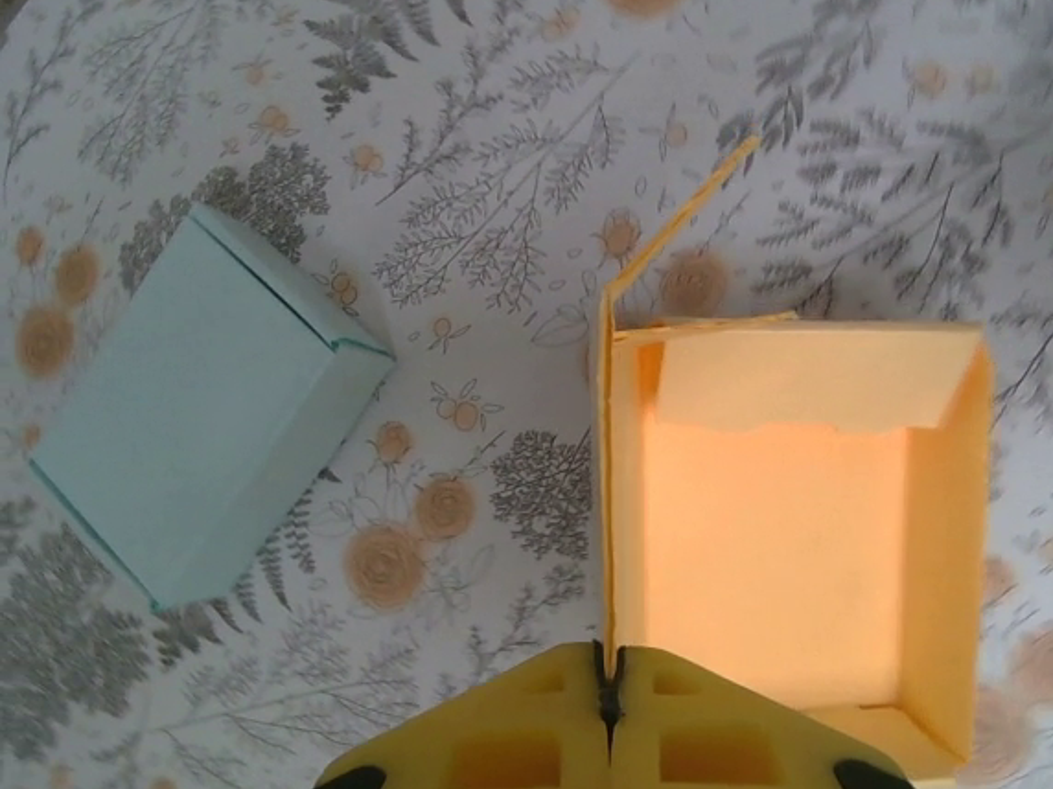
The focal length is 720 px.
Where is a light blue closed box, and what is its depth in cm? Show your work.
Pixel: (205, 412)
Endpoints: (103, 344), (300, 492)
Size in the image = sqrt((300 - 103)**2 + (492 - 344)**2) = 246 px
True size ~ 11.0 cm
Distance from the camera = focal length * true size / size in the image = 720 * 11.0 / 246 = 32.2 cm
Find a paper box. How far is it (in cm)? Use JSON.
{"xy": [792, 534], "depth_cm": 26.5}
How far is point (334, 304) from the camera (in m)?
0.337
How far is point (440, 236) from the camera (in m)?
0.330
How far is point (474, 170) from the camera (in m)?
0.327
